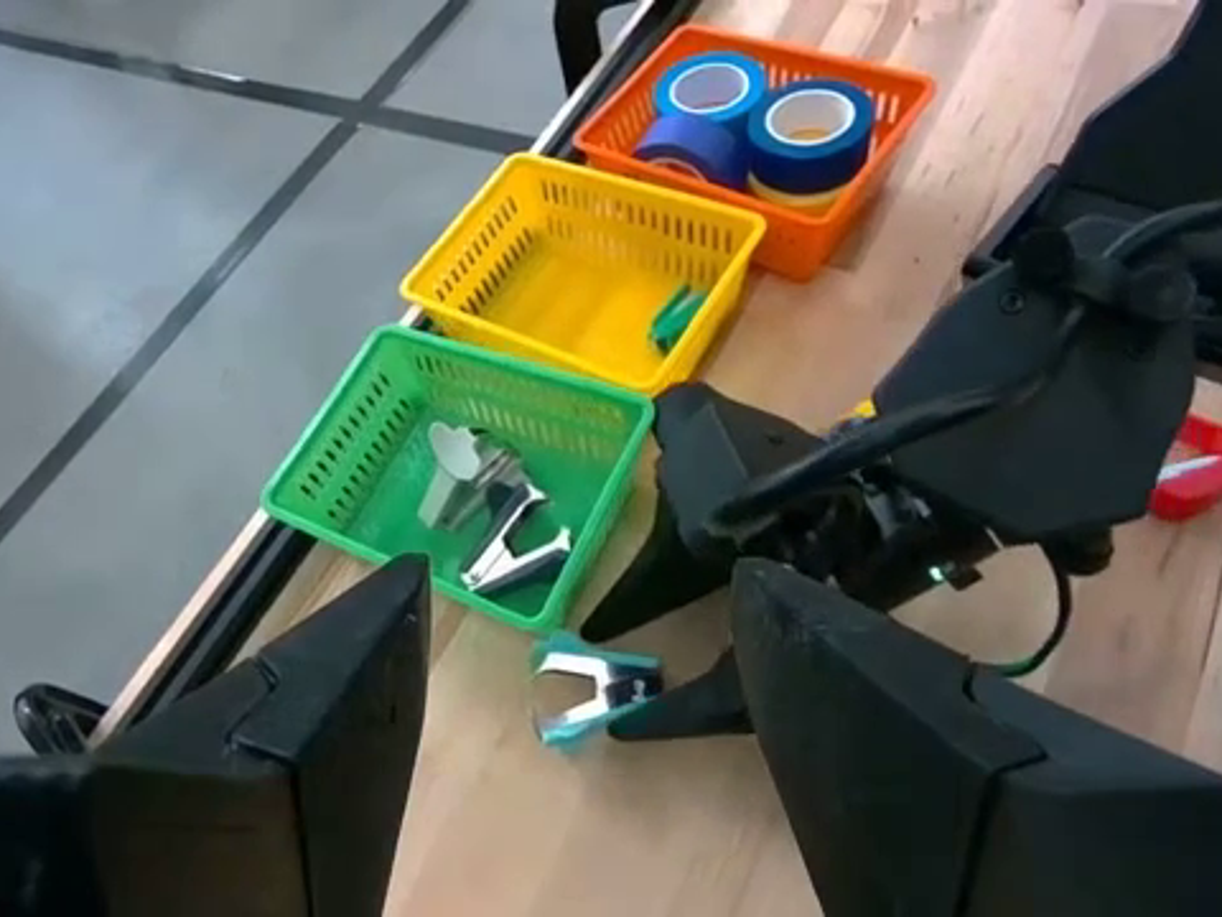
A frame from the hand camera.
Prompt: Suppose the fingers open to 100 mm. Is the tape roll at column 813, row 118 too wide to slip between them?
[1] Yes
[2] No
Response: 2

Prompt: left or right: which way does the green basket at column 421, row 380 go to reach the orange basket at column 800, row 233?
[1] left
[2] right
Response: 2

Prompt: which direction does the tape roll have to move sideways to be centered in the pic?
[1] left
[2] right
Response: 1

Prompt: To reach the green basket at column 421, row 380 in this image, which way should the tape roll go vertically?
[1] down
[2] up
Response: 1

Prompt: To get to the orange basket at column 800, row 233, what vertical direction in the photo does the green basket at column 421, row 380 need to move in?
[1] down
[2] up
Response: 2

